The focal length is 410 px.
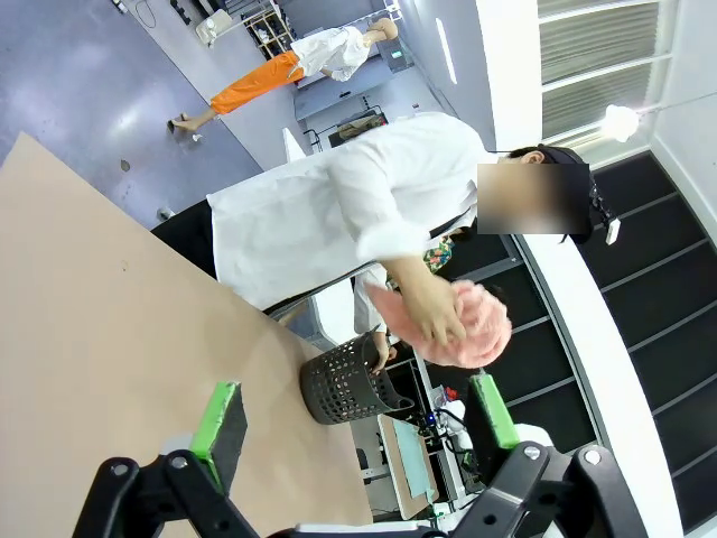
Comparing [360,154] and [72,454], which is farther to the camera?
[360,154]

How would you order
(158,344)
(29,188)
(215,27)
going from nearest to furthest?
1. (29,188)
2. (158,344)
3. (215,27)

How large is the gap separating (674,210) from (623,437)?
2.63 m

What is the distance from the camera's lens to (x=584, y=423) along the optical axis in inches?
134.77

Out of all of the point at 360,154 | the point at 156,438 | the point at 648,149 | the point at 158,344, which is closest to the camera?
the point at 156,438

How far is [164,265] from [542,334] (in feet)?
13.33

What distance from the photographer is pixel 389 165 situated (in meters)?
0.81

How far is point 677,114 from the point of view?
3.12 meters

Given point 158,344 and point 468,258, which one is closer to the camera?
point 158,344

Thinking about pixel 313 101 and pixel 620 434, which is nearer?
pixel 620 434

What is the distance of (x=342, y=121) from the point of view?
558.9 cm

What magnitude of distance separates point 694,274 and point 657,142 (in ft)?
5.39

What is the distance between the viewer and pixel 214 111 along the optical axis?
8.648 feet

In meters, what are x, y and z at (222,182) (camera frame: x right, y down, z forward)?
(-1.091, -0.757, 3.104)

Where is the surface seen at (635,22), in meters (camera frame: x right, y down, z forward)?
(2.667, -2.421, 2.662)

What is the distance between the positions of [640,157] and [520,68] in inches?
94.02

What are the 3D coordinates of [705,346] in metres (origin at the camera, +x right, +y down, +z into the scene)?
(3.566, 0.728, 3.009)

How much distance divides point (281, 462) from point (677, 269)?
14.716 feet

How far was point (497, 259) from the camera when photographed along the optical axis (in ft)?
14.73

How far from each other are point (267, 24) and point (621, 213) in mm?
5362

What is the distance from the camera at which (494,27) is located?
2.65m

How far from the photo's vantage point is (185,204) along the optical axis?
246.6 centimetres

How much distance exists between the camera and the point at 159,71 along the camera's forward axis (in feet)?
8.50
